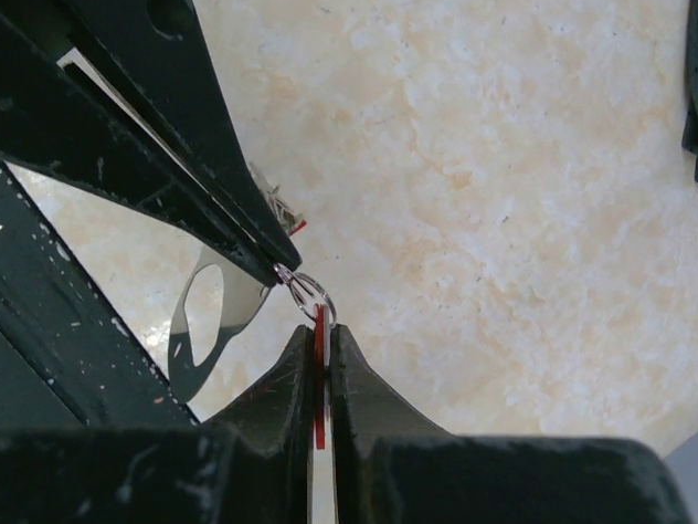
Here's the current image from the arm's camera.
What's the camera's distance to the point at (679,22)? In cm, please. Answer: about 42.9cm
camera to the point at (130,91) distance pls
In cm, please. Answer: about 7.9cm
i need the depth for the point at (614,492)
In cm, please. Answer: about 3.1cm
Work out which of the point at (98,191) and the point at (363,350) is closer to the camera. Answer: the point at (98,191)
